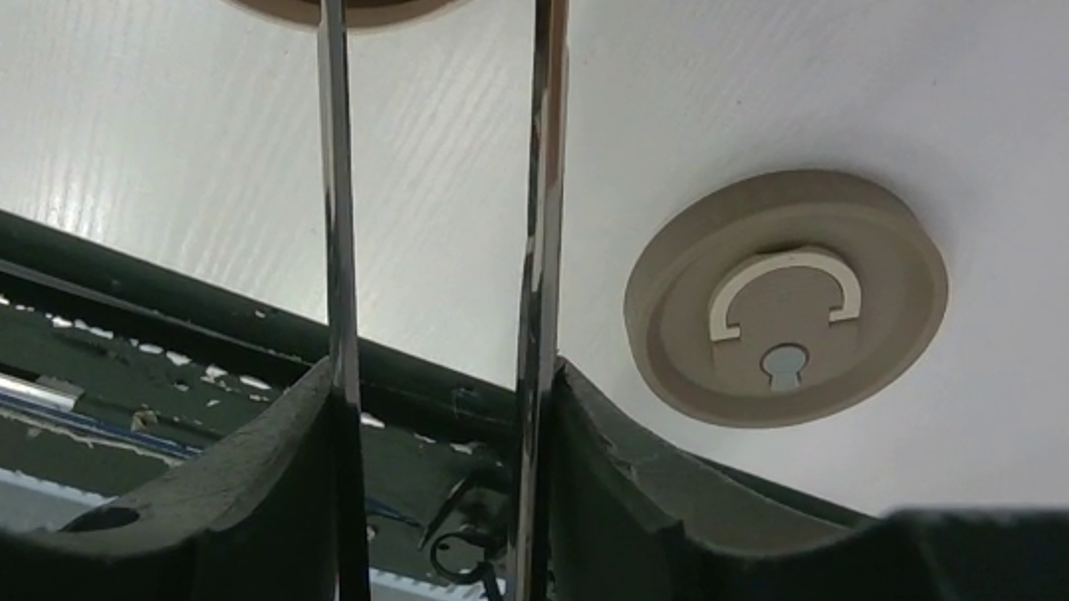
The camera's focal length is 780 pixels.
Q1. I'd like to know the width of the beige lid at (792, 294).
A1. ~11.1 centimetres

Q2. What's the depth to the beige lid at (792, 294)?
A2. ~28.5 centimetres

